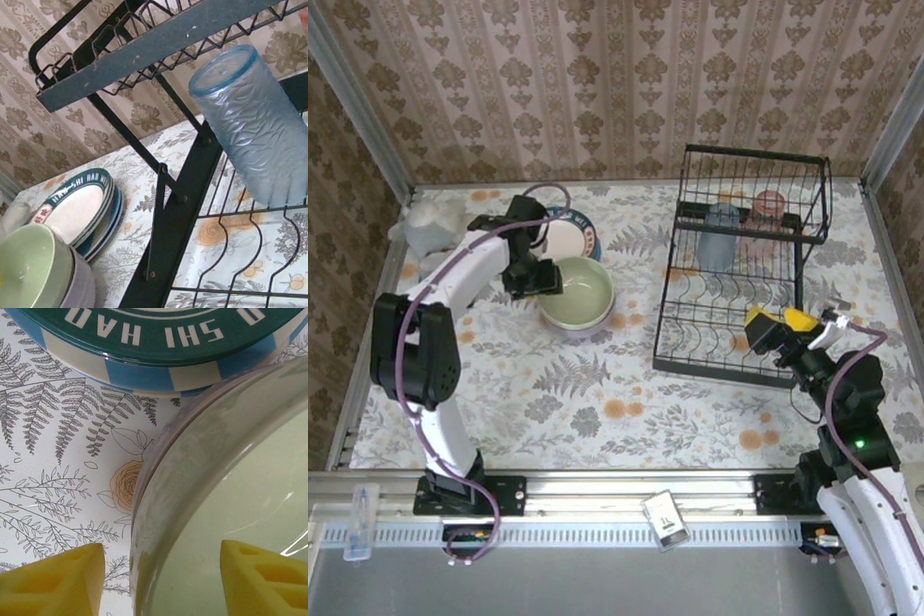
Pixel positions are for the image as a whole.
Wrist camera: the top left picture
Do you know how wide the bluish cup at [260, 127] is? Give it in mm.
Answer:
I'd say 73 millimetres.
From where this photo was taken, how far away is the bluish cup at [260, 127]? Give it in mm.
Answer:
Close to 323 millimetres.
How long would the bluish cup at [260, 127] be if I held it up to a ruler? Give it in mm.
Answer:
About 157 millimetres, I think.
